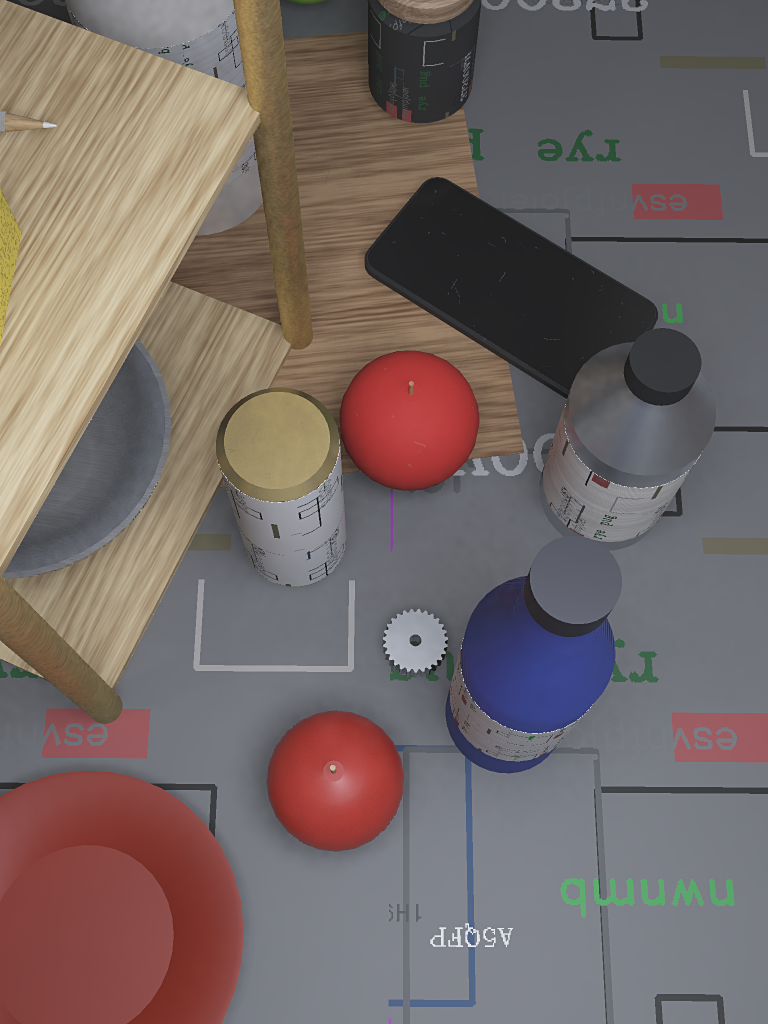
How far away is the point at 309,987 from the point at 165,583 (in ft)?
0.687

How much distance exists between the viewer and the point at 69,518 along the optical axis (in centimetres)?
63.7

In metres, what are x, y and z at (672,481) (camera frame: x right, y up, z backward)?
(0.132, 0.014, -0.560)

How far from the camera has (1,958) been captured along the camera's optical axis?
1.868 feet

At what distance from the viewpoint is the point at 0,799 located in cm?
58.4

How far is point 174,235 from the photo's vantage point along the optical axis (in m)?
0.473

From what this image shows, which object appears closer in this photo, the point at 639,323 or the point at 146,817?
the point at 146,817

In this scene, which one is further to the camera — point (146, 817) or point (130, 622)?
point (130, 622)

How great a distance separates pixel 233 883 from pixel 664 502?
10.76 inches

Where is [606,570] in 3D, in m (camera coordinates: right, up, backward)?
(0.072, -0.019, -0.398)

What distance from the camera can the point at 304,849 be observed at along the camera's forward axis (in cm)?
59.1

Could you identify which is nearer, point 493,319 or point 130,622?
point 130,622

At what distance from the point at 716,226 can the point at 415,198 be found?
6.94 inches

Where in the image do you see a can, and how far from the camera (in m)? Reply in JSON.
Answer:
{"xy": [285, 484], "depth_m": 0.512}

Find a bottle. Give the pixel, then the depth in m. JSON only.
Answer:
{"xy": [535, 657], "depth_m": 0.440}

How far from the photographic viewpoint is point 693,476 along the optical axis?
0.659 meters

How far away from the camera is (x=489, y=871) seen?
23.15 inches

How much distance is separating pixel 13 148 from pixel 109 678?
26.1 cm

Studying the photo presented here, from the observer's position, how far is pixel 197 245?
0.705 metres
